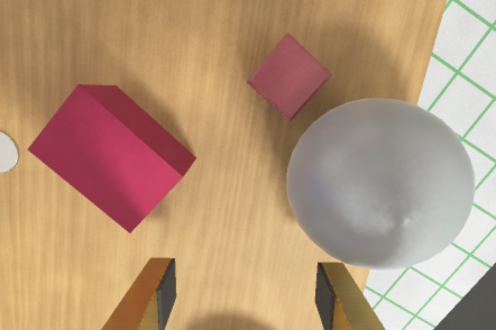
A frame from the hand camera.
How far is pixel (x=287, y=35) from my fingertips, in mm? No need to be exact. Tell me briefly.
=> 103 mm.
Please estimate how far the cube at pixel (x=288, y=76) lies ahead of the gripper tips along its pointing axis. Report lengths in mm. No need to be exact. Tell me briefly.
=> Roughly 9 mm.
Need to align with the ball at pixel (x=380, y=184): what's my horizontal and vertical correction, in mm? No need to be exact. Tell me briefly.
=> 41 mm right and 52 mm up, then it's aligned.
How far left/right must the TCP travel to sit in line with the cube at pixel (x=288, y=76), in mm? No need to be exact. Tell me briefly.
=> 17 mm right, more or less.
What's the left-right and up-down distance between where the gripper is pointing and the block at pixel (x=112, y=153), in mm? No need to be exact. Answer in a sentence.
=> It needs 53 mm left and 56 mm up.
how far up or down should you move the gripper, in its own frame, to line up on the cube at pixel (x=288, y=76), in mm? No need to be exact. Tell me briefly.
=> Should be 85 mm up.
